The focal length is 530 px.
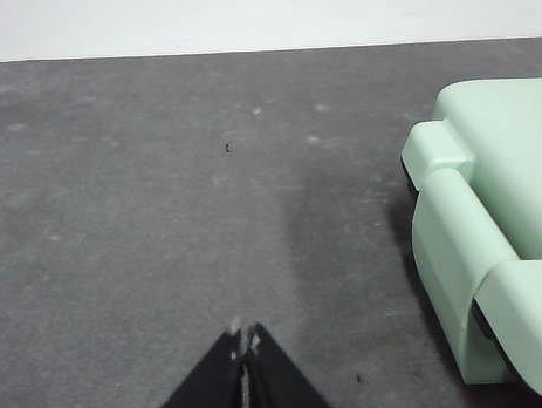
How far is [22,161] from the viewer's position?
17.54 inches

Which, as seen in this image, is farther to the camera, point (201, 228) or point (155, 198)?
point (155, 198)

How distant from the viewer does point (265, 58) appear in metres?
0.67

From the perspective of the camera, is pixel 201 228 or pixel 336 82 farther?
pixel 336 82

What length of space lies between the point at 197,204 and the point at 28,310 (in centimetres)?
13.6

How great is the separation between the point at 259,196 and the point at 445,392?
0.19 m

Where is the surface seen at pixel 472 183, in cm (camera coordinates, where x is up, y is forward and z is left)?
(1.0, 26.9, -9.9)

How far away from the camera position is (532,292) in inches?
7.53

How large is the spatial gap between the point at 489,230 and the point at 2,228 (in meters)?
0.31

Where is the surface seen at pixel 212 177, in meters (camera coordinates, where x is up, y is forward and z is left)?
(0.021, 0.417, 0.046)

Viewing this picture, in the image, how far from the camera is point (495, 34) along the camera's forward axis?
2.316 ft

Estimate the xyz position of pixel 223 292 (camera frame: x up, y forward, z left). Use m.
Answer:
(-0.051, 0.307, 0.028)

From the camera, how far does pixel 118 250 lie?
34.1cm

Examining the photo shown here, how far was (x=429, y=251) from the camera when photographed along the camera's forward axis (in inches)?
10.64

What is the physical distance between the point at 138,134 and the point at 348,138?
19.0 cm

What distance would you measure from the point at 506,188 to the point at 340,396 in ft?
0.40

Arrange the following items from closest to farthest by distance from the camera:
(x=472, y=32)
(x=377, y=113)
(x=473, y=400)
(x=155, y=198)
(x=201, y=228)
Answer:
(x=473, y=400) → (x=201, y=228) → (x=155, y=198) → (x=377, y=113) → (x=472, y=32)

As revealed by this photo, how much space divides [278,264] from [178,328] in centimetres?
7.6

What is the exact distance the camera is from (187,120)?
51.0 cm

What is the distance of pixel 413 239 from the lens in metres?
0.30

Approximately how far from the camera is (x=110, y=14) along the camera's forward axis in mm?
659

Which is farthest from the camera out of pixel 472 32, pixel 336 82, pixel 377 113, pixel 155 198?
pixel 472 32

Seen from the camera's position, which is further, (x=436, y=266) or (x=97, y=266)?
(x=97, y=266)
